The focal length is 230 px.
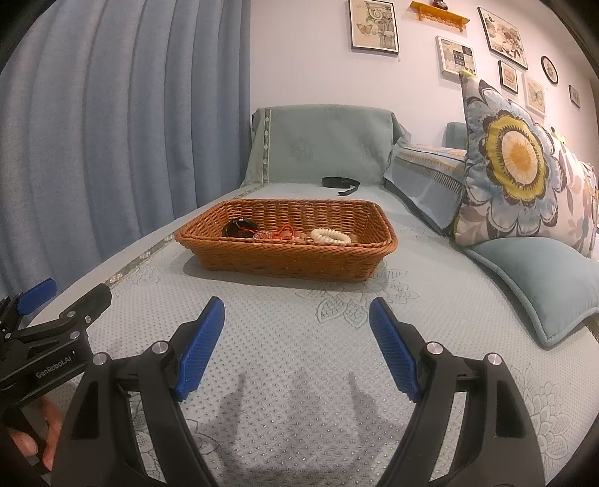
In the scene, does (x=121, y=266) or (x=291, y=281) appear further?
(x=121, y=266)

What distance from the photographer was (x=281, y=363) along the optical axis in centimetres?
17.6

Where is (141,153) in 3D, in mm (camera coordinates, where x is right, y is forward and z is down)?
(-490, 556, -280)

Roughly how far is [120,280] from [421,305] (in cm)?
43.7

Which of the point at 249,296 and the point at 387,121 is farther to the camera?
the point at 387,121

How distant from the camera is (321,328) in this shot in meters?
0.213

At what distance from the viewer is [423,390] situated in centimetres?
5.2

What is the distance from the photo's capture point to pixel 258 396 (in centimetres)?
14.5

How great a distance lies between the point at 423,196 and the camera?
2.025ft

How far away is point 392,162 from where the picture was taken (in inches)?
41.56

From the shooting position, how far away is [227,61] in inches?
34.58

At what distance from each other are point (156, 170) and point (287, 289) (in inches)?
24.65

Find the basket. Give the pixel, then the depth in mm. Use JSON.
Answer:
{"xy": [288, 258], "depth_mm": 267}

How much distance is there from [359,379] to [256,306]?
0.136 meters

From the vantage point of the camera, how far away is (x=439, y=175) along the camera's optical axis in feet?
1.797

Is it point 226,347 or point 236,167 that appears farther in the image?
point 236,167

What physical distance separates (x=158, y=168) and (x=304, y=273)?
0.631 m

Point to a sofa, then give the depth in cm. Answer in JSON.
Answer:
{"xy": [299, 352], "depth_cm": 18.6}

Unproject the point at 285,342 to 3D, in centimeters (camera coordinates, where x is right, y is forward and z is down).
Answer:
(-1.2, 19.8, 9.1)
